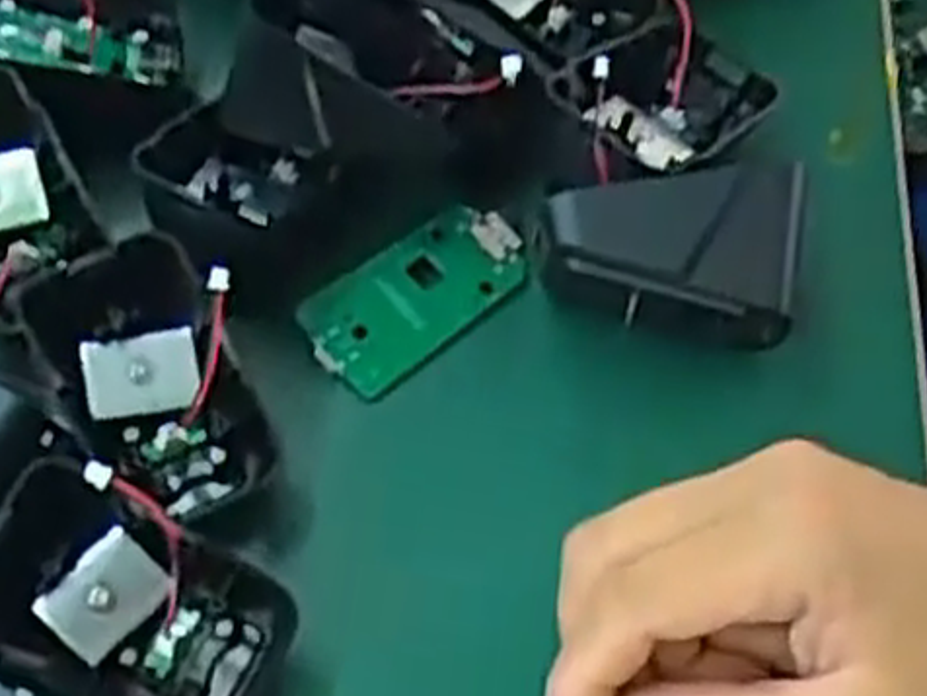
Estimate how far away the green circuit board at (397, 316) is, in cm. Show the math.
Edges: (321, 364), (518, 232)
Real size ≈ 6.4 cm
Size in pixels = √((518 − 321)² + (364 − 232)²) = 237 px
Focal length ≈ 1480 px
Depth = focal length × real size / size in pixels = 1480 × 6.4 / 237 = 40.0 cm
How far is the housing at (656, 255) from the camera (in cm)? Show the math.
Edges: (542, 255), (798, 255)
Real size ≈ 6.5 cm
Size in pixels = 798 − 542 = 256 px
Depth = focal length × real size / size in pixels = 1480 × 6.5 / 256 = 37.6 cm
